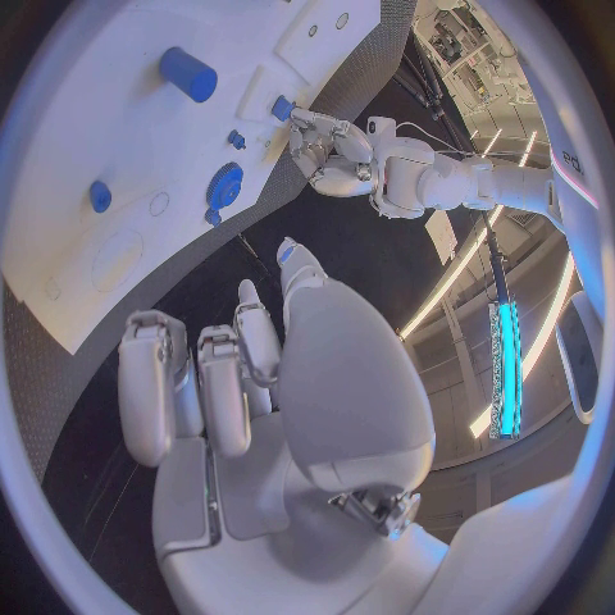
**In this image, is the spot at column 378, row 240 over 2000 mm away from the camera?**
No

**How far away does the spot at column 212, row 267 sit from the point where this was shot (mm)? Answer in a sentence.**
Along the camera's viewing axis, the spot at column 212, row 267 is 701 mm out.

**Report the depth value at the spot at column 181, row 247. Report lengths in mm. Answer in a sentence.**
The distance between the lens and the spot at column 181, row 247 is 215 mm.

**Which is farther away in this picture, the spot at column 440, row 245 or the spot at column 423, row 359? Answer in a sentence.**
Out of the spot at column 440, row 245 and the spot at column 423, row 359, the one further from the camera is the spot at column 423, row 359.

**Depth reading at the spot at column 382, row 290 (mm)? Answer in a sentence.**
Looking through the camera, the spot at column 382, row 290 is about 1042 mm away.

**Estimate the camera's range to the spot at column 356, row 276. Report lengths in mm. Answer in a sentence.**
The spot at column 356, row 276 appears at a camera distance of 1020 mm.

